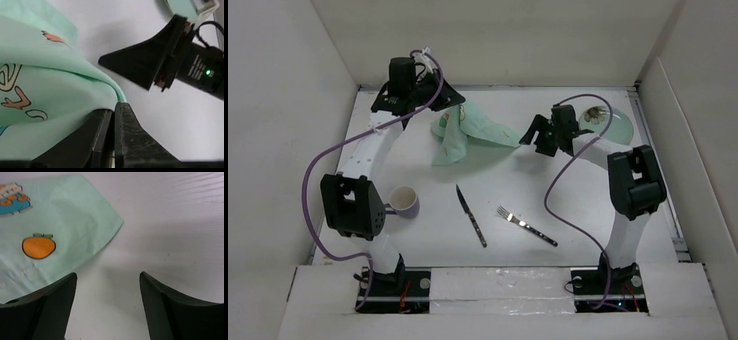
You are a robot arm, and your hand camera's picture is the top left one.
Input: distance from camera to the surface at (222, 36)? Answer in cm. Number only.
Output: 80.1
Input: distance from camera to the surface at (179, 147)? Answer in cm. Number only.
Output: 64.4
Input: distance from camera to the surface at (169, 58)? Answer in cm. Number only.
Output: 37.6
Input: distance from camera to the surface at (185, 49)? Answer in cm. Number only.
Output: 36.6
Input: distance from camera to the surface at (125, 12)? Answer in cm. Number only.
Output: 53.5
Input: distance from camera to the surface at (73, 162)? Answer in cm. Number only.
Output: 7.8
